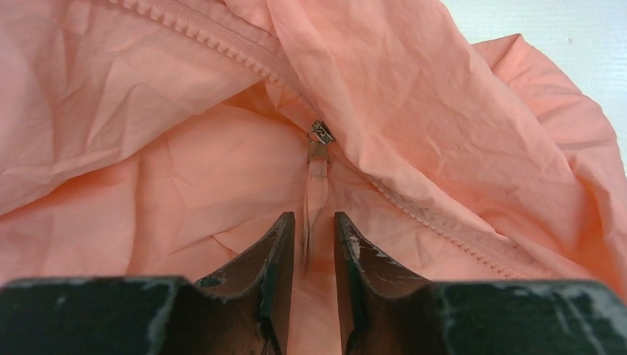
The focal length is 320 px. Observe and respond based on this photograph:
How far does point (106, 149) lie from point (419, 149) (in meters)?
0.109

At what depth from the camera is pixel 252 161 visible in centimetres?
15.2

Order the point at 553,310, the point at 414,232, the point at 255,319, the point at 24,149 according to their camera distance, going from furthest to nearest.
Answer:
1. the point at 414,232
2. the point at 24,149
3. the point at 255,319
4. the point at 553,310

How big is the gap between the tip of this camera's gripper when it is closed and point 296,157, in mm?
30

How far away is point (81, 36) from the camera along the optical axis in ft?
0.292

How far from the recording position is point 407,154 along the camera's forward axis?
12.0 cm

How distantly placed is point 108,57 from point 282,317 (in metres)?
0.098

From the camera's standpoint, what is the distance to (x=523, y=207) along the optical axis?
109 mm

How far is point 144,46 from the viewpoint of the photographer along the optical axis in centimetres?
9.8

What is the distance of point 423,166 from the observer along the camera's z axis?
0.119 m

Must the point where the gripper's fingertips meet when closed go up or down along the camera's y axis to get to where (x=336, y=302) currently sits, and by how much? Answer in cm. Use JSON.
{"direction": "down", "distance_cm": 3.9}

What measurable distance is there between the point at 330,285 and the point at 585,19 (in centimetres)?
20.5

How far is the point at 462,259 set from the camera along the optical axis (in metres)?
0.140

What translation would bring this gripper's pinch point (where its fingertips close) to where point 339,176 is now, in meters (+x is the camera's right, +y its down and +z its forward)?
(0.012, -0.020, 0.001)

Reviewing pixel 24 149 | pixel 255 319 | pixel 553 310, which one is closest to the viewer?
pixel 553 310

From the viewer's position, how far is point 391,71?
4.22 inches

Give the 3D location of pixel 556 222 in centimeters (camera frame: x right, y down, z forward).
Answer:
(8.0, 1.5, 10.7)

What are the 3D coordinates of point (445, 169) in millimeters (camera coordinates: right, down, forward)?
(46, -3, 116)

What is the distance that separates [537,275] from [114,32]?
169 mm

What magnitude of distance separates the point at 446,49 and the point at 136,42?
9.5 centimetres

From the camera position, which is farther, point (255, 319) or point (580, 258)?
point (580, 258)

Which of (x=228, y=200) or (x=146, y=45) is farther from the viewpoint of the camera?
(x=228, y=200)

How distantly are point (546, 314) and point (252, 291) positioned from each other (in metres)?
0.049

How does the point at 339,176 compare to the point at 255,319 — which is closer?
the point at 255,319

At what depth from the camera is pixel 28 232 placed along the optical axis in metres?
0.118

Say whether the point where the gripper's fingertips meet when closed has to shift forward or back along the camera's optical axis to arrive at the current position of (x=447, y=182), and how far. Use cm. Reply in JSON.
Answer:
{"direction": "back", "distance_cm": 3.0}

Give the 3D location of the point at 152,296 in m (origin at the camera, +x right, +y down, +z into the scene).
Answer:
(-0.017, 0.012, 0.033)
